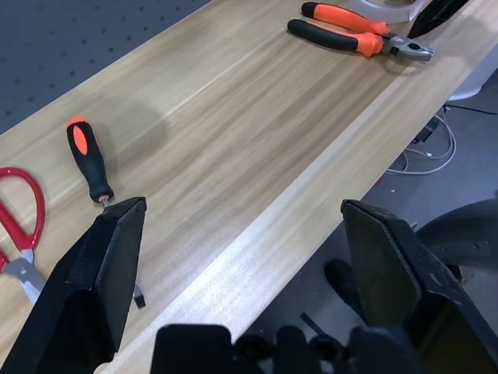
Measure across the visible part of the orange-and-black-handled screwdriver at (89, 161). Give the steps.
Physical span ≈ 2.2 cm
Opposite edges: (78, 166), (102, 157)
Span in pixels = √((102 - 78)² + (166 - 157)²) = 26 px
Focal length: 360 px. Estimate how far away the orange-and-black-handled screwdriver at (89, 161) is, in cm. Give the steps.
Depth = focal length × physical span / span in pixels = 360 × 2.2 / 26 = 30.5 cm
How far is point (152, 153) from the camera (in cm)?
32.9
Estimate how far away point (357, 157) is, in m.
0.321
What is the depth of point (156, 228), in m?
0.293
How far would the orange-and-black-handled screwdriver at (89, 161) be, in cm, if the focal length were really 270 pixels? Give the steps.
Depth = focal length × physical span / span in pixels = 270 × 2.2 / 26 = 22.8 cm
